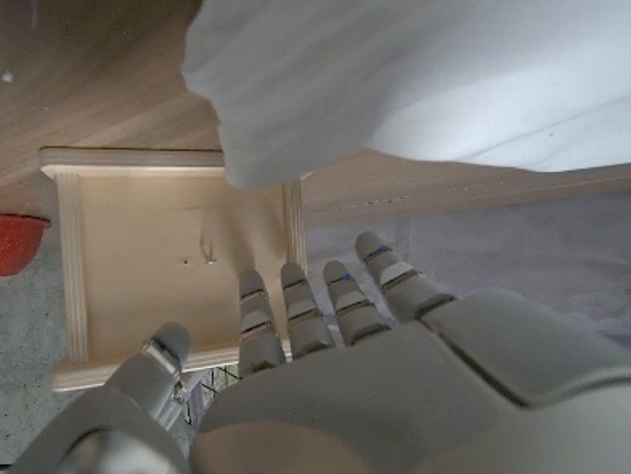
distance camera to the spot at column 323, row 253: 79.0cm
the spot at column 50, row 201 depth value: 28.1cm
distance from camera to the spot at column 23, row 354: 77.6cm
